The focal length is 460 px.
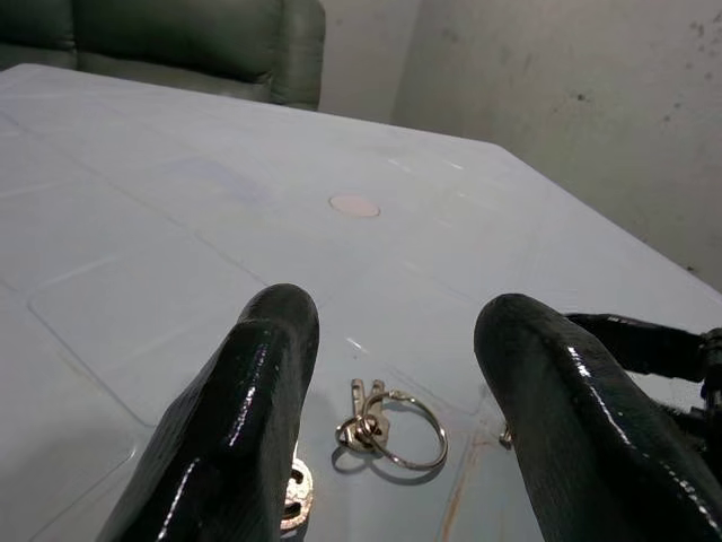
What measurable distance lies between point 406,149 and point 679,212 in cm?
50.9

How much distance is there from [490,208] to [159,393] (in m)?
0.436

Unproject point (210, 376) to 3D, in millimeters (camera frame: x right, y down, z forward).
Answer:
(-23, 16, 67)

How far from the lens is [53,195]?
32.7 cm

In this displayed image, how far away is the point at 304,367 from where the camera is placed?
9.1 centimetres

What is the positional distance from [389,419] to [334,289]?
110mm

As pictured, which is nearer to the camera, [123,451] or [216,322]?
[123,451]

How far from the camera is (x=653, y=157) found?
83.8 centimetres

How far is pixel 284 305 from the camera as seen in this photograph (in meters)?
0.094

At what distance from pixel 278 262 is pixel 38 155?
0.798 ft

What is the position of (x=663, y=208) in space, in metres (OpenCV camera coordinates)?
(0.532, -0.109, 0.827)

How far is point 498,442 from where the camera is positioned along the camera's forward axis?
0.716 feet

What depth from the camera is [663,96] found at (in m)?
0.829

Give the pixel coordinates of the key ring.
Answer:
(389,427)

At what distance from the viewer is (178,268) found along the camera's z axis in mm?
283

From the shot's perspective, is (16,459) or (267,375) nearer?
(267,375)

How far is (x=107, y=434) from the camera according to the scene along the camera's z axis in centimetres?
17.4

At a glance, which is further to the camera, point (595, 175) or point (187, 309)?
point (595, 175)
